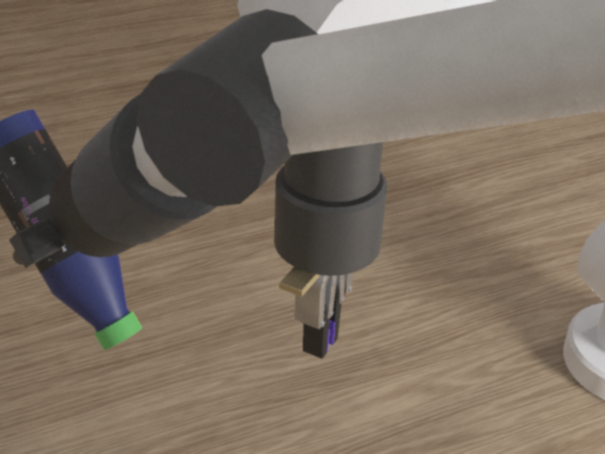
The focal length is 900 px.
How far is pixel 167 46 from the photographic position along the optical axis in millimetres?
1630

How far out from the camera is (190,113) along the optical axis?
1.061 ft

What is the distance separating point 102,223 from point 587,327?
2.287 feet

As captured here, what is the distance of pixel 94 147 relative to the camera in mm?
426

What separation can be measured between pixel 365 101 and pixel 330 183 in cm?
32.4

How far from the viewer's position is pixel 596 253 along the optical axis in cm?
92.8

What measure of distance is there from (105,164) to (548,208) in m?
0.94

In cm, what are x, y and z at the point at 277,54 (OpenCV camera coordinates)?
(-0.9, -6.3, 32.7)

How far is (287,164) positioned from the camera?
654 mm

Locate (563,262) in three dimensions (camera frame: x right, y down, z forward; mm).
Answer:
(329, 45, 1145)

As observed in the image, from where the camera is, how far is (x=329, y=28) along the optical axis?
1.752ft

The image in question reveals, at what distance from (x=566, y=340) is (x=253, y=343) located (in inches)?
13.60

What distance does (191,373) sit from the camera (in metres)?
0.98

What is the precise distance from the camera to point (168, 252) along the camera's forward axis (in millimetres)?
1146

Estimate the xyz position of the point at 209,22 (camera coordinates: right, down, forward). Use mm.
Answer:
(-179, -392, 1719)

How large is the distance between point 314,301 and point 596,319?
43.8cm

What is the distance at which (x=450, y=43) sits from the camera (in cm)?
30.1
